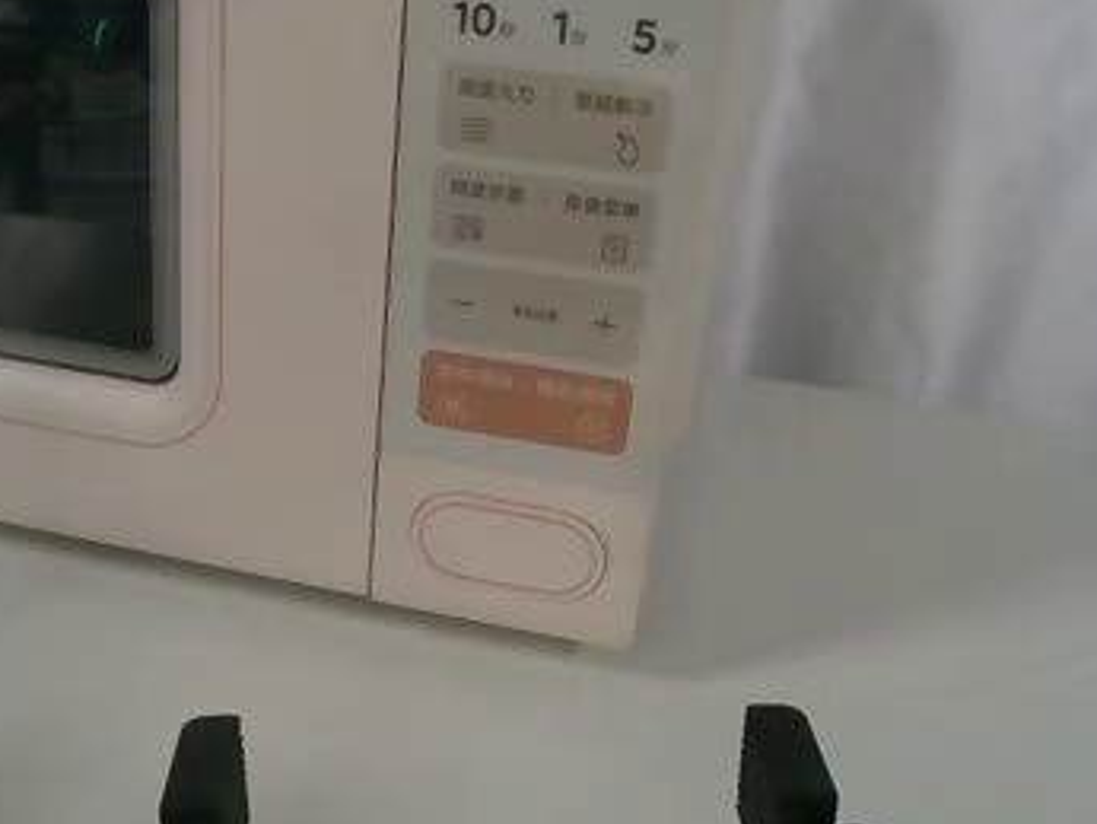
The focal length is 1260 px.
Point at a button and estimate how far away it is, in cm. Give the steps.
Position in the image: (475, 539)
Endpoints: (411, 525), (604, 562)
Apparent span = √((604 - 411)² + (562 - 525)²) = 197 px
True span ≈ 5.7 cm
Distance from the camera = focal length · true span / apparent span = 1260 · 5.7 / 197 = 36.5 cm
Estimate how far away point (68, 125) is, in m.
0.355
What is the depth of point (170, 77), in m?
0.341
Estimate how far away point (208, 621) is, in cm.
39.0
